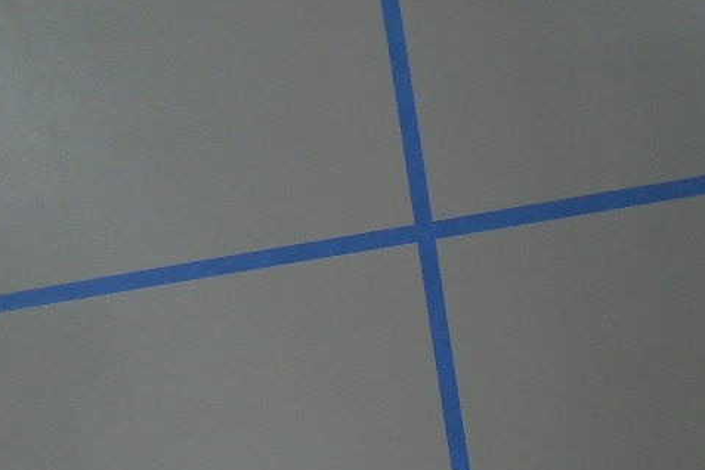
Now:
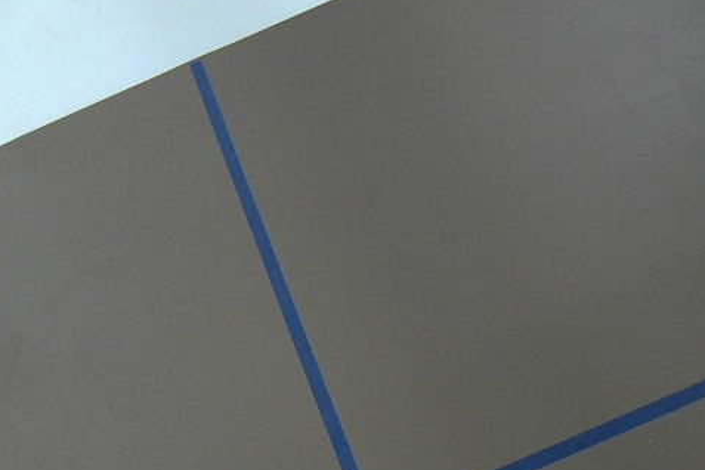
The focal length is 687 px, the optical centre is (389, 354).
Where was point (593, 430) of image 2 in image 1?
[698, 180]
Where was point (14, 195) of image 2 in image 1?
out of view
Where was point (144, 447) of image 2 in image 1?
[181, 77]
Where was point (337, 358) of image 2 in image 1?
[427, 23]
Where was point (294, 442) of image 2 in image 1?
[357, 113]
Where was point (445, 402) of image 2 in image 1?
[541, 108]
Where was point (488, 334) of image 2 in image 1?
[613, 38]
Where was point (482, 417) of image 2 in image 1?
[578, 135]
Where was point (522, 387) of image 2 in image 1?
[634, 112]
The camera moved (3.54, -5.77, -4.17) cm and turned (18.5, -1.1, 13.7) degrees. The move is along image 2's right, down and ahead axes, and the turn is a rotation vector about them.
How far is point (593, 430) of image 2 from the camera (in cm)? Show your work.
Same point in image 1: (698, 180)
Lens distortion: small
Without the rotation = (698, 180) rotated by (-18.5, 1.1, -13.7) degrees = (678, 336)
Disparity in y = 336 - 430 = -94 px
Pixels from centre = 336 - 354 = -18 px
Depth = (focal length * move down - pixels from centre * move ahead) / disparity = (687 * (-5.77) - (-18) * (-4.17)) / (-94) = (-3963.99 - 75.06) / (-94) = -4039.05 / (-94) = 43.0 cm
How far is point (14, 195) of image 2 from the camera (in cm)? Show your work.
Same point in image 1: out of view, so can't triangulate
Depth: about 53.7 cm
